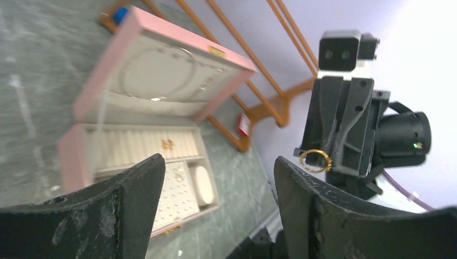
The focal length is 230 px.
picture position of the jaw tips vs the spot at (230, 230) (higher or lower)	Higher.
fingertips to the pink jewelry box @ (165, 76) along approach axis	0.187 m.
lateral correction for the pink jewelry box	Left by 0.084 m.
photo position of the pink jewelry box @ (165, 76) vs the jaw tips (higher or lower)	Higher.
